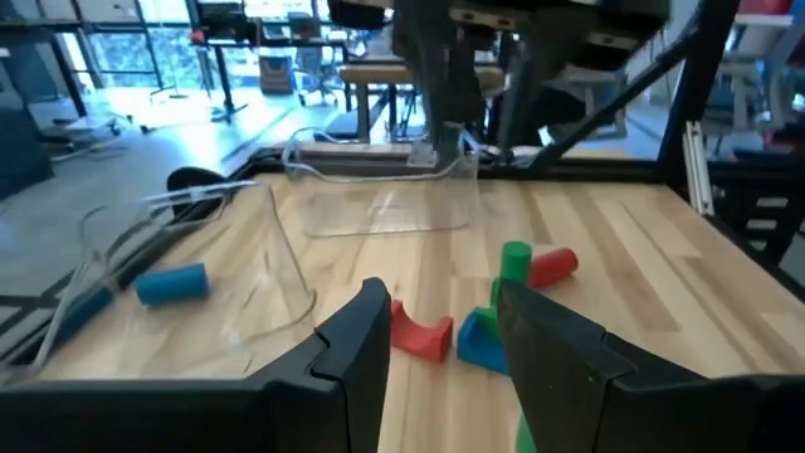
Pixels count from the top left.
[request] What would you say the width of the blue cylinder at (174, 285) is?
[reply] 0.033 m
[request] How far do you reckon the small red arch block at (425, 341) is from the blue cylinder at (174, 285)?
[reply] 0.262 m
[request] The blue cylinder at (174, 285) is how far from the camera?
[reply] 0.412 m
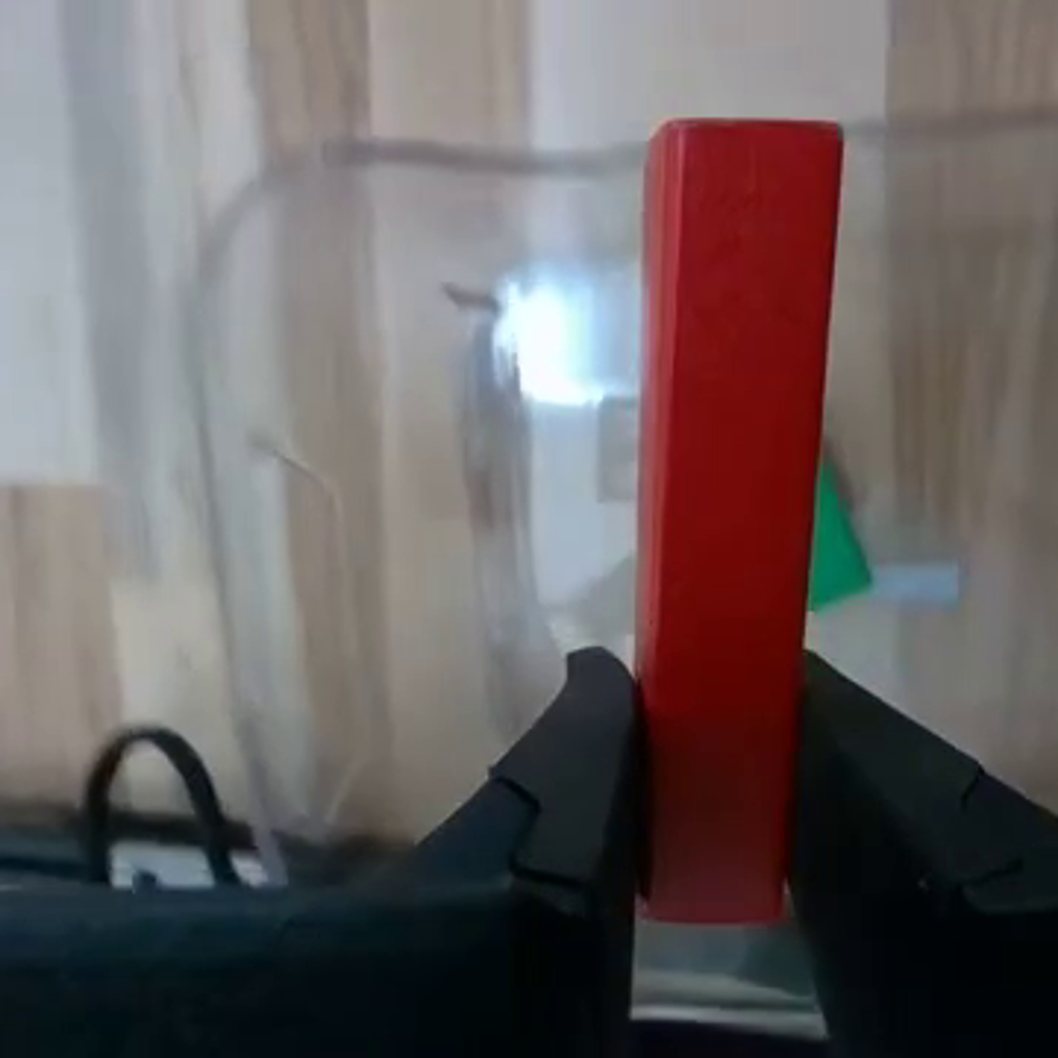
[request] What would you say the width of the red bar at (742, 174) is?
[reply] 0.015 m
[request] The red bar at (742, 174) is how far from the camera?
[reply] 0.079 m
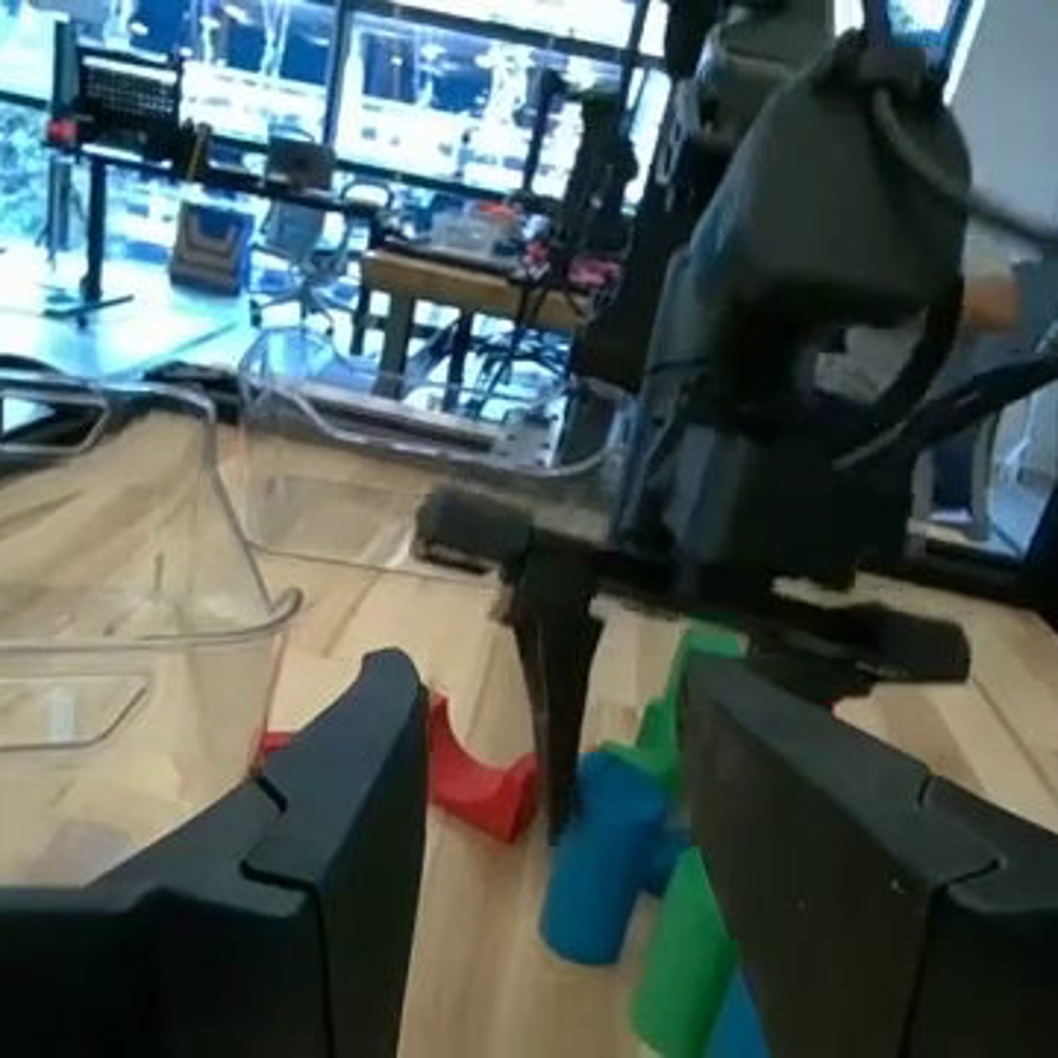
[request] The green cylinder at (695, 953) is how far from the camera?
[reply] 0.268 m
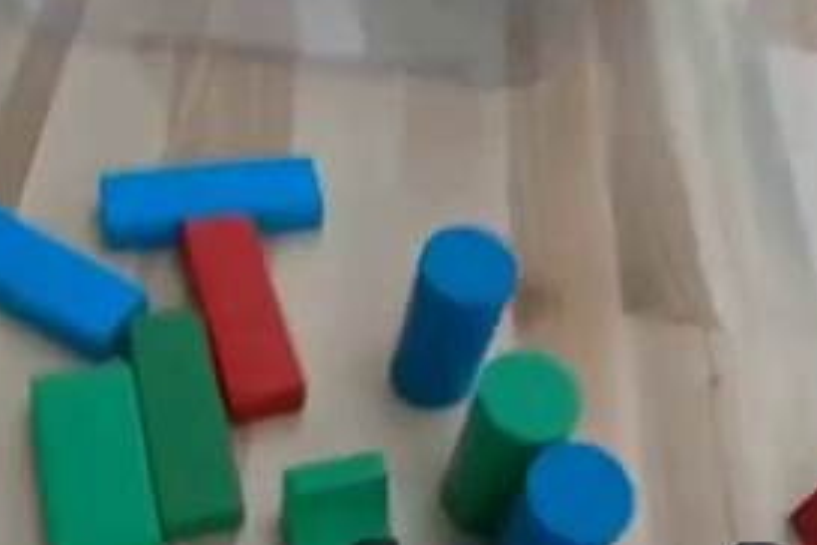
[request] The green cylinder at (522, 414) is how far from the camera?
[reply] 0.266 m
